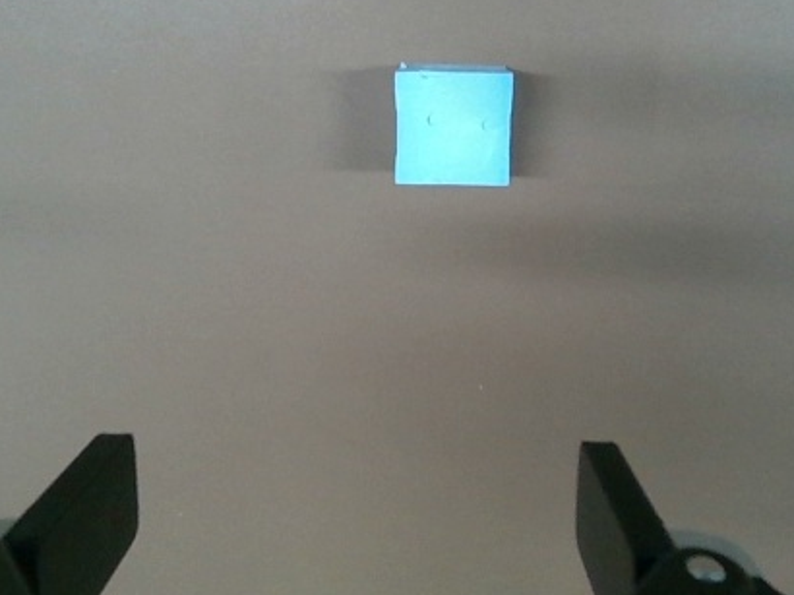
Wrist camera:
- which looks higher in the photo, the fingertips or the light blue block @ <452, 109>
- the light blue block @ <452, 109>
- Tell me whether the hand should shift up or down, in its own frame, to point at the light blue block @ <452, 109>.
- up
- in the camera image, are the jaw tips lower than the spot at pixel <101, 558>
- no
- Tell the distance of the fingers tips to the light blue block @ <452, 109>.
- 253 millimeters
